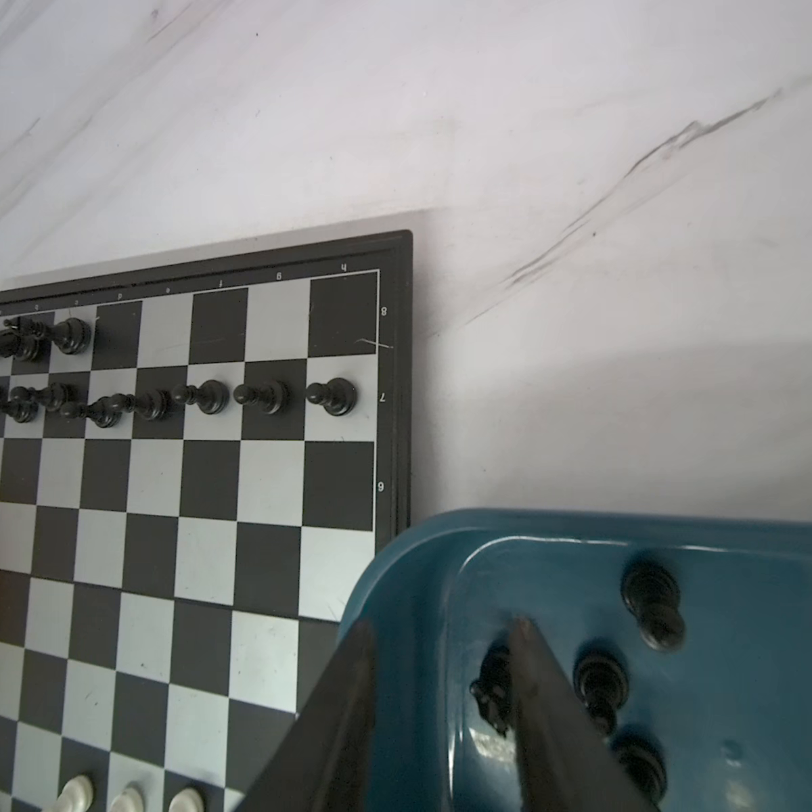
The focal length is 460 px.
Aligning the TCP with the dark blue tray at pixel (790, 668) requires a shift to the right.
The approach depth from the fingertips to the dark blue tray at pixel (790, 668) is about 0.035 m.
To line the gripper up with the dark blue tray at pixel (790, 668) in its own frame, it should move 0.122 m right and 0.064 m down.
